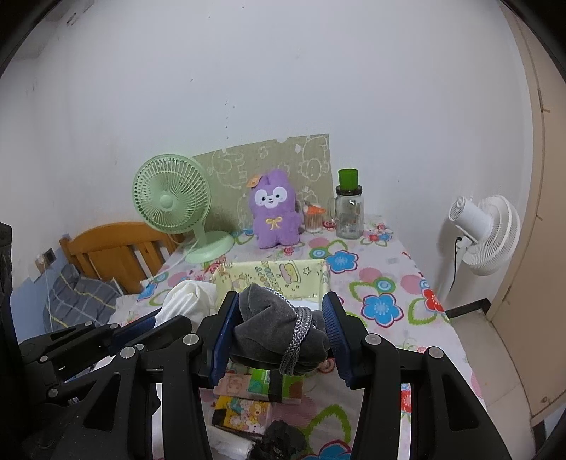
[INFO] camera-to-box located at (276, 276) distance (cm): 38.9
[INFO] line length point (223, 78) to point (122, 335) (cm): 69.3
[INFO] farther one between point (231, 253) and point (127, 245): point (127, 245)
